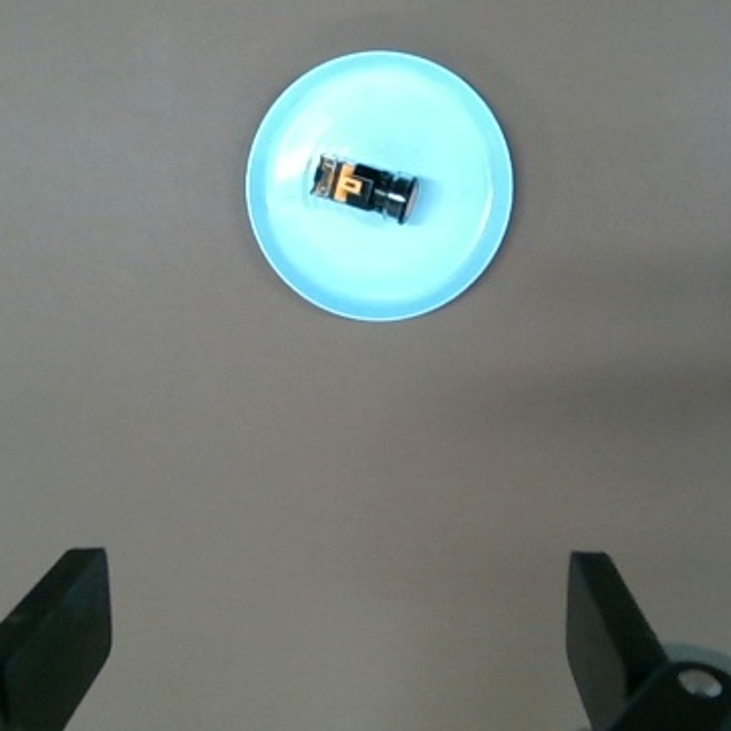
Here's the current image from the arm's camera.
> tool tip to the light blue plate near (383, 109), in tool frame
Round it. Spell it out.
right by one centimetre, up by sixteen centimetres, forward by forty centimetres
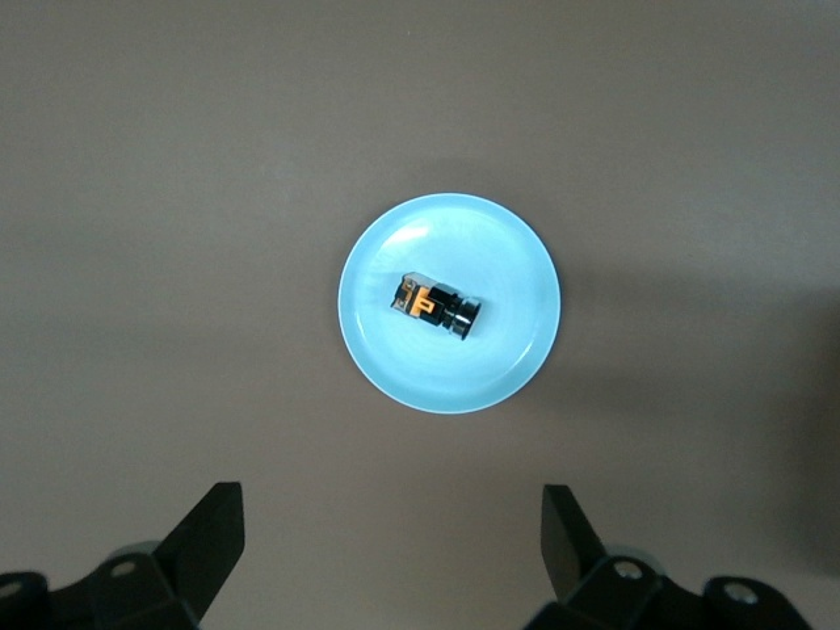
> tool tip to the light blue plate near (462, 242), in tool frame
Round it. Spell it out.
right by four centimetres, up by ten centimetres, forward by twenty-eight centimetres
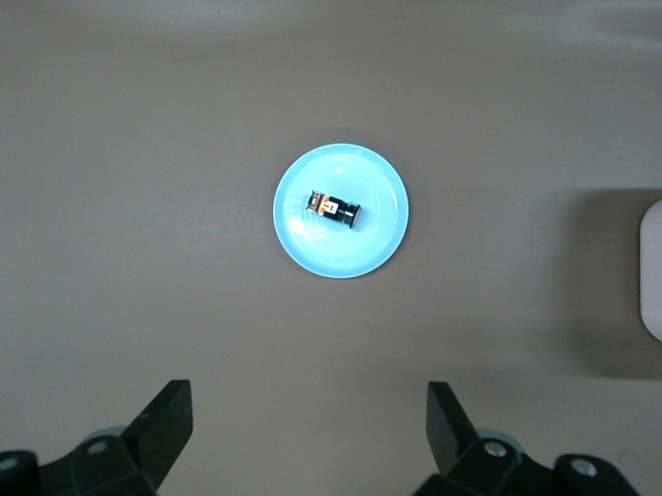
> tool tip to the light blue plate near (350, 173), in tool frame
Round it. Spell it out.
right by three centimetres, up by fourteen centimetres, forward by forty-one centimetres
